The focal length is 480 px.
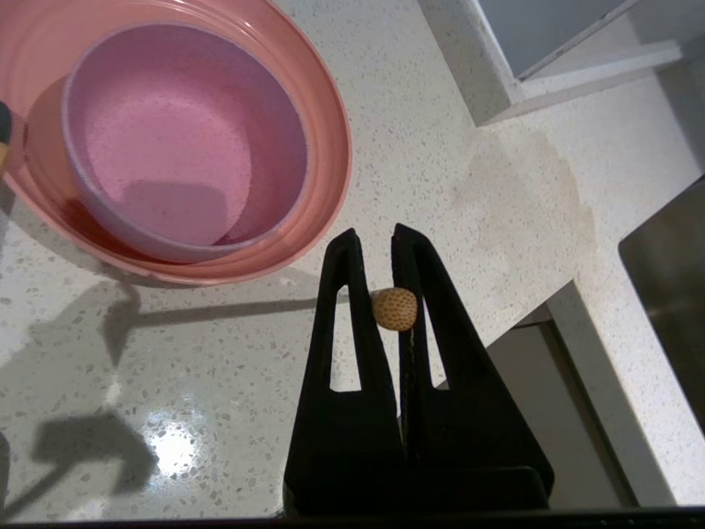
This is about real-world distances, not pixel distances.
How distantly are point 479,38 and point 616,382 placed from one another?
341 mm

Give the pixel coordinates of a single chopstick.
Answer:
[393,308]

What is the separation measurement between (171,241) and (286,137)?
0.090 m

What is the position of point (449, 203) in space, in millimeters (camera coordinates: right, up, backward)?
(76, 48, -382)

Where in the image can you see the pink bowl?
(182, 139)

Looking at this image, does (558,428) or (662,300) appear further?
(662,300)

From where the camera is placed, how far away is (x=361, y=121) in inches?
13.87

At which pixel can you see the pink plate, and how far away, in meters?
(321,110), 0.307 meters

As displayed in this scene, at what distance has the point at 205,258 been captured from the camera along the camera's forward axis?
224 millimetres

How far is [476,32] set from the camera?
0.401m

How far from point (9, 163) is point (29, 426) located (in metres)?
0.113

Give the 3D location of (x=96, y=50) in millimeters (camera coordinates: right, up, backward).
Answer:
(-108, 90, -198)

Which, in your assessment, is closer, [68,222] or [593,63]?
[68,222]

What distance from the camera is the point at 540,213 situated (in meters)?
0.450

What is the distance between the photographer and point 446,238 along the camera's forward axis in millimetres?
368

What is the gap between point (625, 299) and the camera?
0.497 metres

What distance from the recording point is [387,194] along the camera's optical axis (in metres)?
0.346

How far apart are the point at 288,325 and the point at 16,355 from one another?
132 millimetres

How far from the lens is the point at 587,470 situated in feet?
1.814

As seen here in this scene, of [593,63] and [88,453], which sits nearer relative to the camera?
[88,453]
